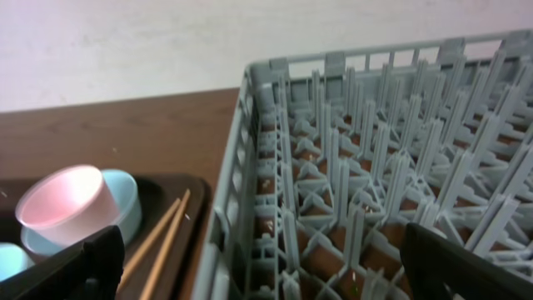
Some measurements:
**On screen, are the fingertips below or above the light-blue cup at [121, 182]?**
The fingertips appear below the light-blue cup at [121, 182] in the photo.

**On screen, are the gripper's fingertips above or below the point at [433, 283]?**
In the picture, the gripper's fingertips are above the point at [433, 283].

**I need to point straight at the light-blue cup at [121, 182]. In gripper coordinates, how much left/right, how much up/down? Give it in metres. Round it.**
The gripper should go 0.18 m to the left and 0.11 m down.

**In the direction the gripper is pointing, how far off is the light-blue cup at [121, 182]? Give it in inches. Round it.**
Approximately 9 in.

